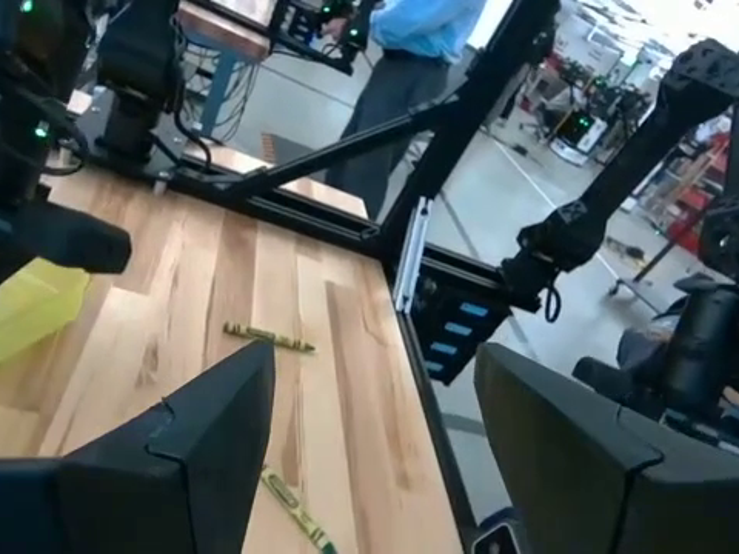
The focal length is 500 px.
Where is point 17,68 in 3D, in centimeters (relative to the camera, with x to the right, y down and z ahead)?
(-17.3, -10.3, 23.2)

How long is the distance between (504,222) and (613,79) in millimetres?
2194

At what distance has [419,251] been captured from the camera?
66.0cm

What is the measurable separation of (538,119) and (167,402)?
547.9 centimetres

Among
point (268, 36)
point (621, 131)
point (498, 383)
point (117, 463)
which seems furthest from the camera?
point (621, 131)

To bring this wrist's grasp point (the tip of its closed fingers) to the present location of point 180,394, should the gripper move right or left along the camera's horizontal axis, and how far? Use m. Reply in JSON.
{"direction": "left", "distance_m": 0.033}

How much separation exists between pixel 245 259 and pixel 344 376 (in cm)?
18.1

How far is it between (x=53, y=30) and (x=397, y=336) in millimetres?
445

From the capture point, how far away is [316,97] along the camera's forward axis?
3.988 meters

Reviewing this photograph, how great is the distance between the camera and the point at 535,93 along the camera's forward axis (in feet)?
16.339

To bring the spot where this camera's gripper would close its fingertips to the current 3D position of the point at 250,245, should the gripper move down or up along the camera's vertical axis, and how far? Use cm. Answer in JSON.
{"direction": "up", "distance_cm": 5.8}

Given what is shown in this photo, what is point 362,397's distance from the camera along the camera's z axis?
47.8 centimetres

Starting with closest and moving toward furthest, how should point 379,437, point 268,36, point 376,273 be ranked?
point 379,437, point 376,273, point 268,36

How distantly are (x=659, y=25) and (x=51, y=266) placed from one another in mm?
5500

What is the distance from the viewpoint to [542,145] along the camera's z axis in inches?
198.63

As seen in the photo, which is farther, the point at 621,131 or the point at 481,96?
the point at 621,131

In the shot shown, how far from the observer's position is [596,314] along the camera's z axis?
3368mm

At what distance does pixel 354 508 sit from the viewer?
380 mm

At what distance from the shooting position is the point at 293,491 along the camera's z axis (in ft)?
1.195

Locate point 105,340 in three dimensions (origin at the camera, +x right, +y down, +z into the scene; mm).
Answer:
(-212, 51, 385)

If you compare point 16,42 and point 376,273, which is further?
point 376,273

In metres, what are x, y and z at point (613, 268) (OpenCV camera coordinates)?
(2.031, -0.070, 4.287)

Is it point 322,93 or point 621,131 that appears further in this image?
point 621,131

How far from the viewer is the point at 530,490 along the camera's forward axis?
3.35 inches

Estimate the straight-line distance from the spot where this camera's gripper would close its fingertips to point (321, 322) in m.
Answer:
0.432

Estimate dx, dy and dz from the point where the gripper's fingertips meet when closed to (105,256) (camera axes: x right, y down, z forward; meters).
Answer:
(-0.153, -0.032, 0.163)
